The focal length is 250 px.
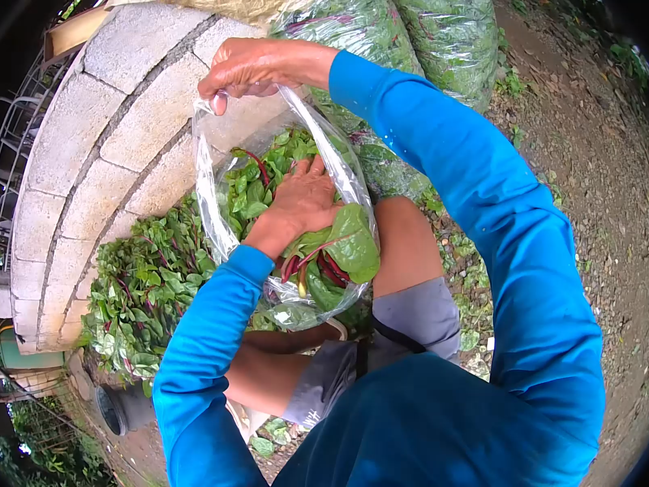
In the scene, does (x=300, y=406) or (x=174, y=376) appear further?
(x=300, y=406)

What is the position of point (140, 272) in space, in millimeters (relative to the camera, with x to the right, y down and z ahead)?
(-634, 93, 685)

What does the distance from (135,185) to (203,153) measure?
601 millimetres

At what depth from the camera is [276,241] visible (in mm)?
282

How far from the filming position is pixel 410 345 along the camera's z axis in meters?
0.450

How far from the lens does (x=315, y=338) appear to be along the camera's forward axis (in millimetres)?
700

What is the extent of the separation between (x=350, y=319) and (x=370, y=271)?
52.8 centimetres

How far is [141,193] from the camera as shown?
27.98 inches

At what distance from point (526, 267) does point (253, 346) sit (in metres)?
0.515

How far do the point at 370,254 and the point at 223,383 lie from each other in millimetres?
233

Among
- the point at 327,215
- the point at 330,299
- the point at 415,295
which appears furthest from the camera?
the point at 415,295

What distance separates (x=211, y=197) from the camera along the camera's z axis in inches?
12.71

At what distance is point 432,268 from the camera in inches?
18.34

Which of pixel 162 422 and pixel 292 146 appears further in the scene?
pixel 292 146

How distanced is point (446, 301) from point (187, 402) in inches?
19.34

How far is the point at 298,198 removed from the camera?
310 millimetres

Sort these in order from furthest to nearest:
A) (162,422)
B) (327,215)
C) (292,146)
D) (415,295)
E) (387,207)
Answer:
1. (387,207)
2. (415,295)
3. (292,146)
4. (327,215)
5. (162,422)

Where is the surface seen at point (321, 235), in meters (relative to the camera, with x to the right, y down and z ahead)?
(-0.005, -0.010, 0.331)

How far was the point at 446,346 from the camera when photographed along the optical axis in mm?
437

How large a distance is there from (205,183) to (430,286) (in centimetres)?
44.3

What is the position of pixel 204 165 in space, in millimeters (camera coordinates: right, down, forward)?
(-171, -114, 315)

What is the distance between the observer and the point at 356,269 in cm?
30.3

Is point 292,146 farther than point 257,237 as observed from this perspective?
Yes
